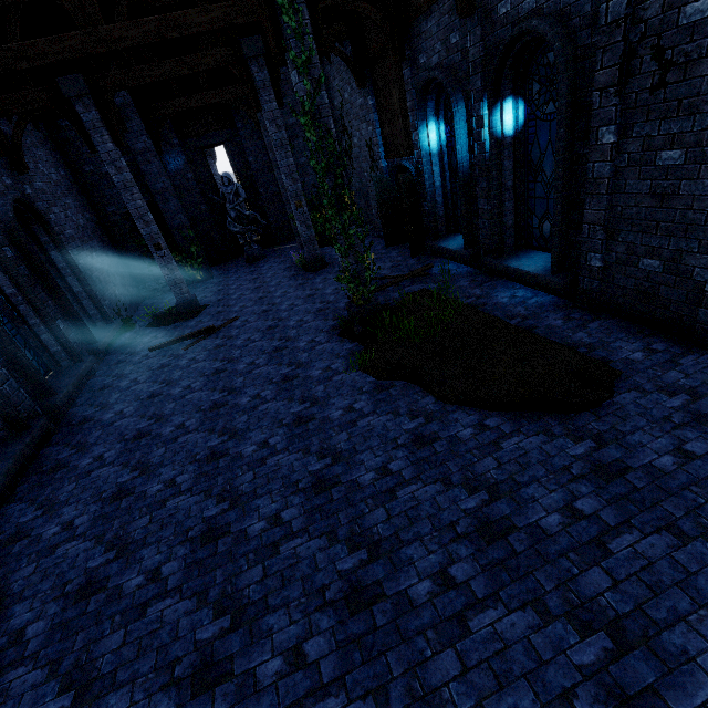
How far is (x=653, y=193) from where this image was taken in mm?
5105

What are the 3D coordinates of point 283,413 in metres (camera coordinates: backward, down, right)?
(-6.32, 1.06, -1.25)

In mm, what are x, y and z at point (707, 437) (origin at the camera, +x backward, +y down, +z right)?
(-3994, 942, 3988)

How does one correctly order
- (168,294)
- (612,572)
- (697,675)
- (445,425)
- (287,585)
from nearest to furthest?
(697,675)
(612,572)
(287,585)
(445,425)
(168,294)

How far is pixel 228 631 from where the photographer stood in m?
3.47

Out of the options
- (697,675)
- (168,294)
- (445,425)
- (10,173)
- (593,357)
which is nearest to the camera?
(697,675)

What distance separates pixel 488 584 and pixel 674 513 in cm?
194

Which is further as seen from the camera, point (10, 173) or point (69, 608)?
point (10, 173)

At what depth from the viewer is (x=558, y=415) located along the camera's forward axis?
188 inches

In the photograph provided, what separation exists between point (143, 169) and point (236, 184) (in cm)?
375

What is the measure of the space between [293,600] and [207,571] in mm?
1182

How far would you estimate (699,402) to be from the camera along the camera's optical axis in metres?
4.42

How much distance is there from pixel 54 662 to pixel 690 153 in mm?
9377

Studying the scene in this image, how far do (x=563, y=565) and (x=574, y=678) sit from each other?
2.74 ft

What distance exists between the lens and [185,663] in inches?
131

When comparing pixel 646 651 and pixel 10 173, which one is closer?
pixel 646 651

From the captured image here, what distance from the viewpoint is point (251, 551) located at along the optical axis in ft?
13.6

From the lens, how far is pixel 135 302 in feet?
50.3

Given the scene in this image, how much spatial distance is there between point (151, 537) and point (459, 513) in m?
3.98

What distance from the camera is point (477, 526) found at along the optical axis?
376 cm

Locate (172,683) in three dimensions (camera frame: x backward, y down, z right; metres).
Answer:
(-3.21, 2.99, -1.65)

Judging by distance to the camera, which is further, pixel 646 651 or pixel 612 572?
pixel 612 572

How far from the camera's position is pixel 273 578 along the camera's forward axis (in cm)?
381
